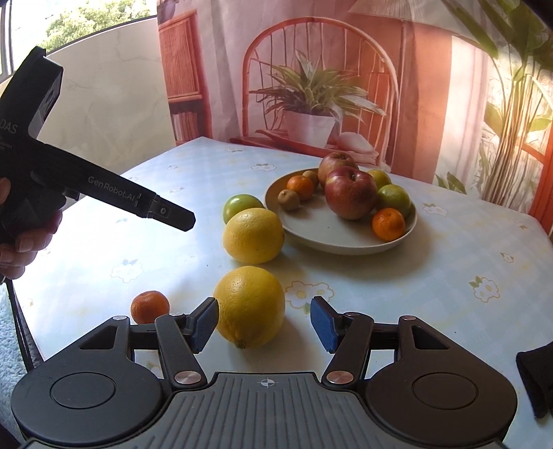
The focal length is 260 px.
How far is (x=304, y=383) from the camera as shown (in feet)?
0.183

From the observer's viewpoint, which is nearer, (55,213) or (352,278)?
(55,213)

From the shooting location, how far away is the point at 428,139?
1.500 feet

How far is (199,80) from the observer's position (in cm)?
65.4

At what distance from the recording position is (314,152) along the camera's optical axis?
61.9 cm

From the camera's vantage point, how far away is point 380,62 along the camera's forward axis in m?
0.407

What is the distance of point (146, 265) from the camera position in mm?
274

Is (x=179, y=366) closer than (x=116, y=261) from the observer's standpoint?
Yes

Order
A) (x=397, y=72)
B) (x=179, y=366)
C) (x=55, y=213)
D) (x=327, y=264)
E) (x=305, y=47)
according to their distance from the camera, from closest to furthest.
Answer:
(x=179, y=366) < (x=55, y=213) < (x=327, y=264) < (x=397, y=72) < (x=305, y=47)

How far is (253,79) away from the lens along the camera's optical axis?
0.583 meters

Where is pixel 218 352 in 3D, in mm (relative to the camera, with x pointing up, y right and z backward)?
(-88, -37, -190)

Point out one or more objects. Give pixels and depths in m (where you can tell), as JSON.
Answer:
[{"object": "dark red apple", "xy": [350, 193], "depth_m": 0.270}, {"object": "lone mandarin", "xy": [149, 306], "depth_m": 0.193}, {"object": "duller russet apple", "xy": [337, 162]}, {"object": "shallow beige plate", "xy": [321, 231], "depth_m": 0.296}]

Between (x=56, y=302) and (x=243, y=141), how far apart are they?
650 millimetres

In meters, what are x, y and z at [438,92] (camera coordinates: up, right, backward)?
(0.311, 0.360, -0.381)

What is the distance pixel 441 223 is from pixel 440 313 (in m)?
0.168

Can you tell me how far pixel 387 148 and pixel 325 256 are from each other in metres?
0.403

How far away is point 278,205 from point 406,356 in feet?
0.941

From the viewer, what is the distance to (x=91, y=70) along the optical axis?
68.1 centimetres
